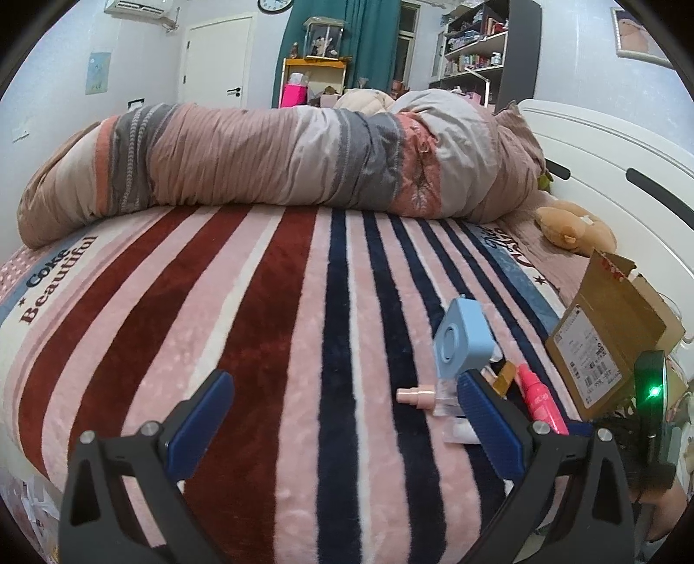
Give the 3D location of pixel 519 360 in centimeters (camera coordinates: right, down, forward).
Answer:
(23.5, 9.1, 29.8)

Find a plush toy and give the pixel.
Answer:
[573,230]

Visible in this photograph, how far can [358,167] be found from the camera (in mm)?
525

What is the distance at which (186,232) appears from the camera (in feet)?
1.420

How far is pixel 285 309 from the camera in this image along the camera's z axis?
31.9 cm

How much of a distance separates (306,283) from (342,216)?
27.0cm

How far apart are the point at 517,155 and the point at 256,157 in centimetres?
64.0

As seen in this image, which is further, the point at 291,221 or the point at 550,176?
the point at 550,176

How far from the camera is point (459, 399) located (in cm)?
10.5

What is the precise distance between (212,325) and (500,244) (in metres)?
0.677

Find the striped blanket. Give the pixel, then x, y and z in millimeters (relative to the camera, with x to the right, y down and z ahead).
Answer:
(269, 330), at (-86, 41, 288)

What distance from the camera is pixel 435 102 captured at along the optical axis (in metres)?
0.519

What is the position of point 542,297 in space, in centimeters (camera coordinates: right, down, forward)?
(39.8, 0.9, 43.3)

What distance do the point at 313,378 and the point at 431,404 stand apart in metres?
0.117

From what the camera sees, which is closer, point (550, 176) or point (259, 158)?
point (259, 158)

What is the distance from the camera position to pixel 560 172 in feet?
2.566

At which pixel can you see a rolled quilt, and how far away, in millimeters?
(282, 161), 485 millimeters

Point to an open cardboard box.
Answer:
(607,339)

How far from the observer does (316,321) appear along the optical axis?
12.22 inches

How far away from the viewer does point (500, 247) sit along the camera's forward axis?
1.949 feet

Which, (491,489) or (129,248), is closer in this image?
(491,489)

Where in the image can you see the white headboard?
(607,174)
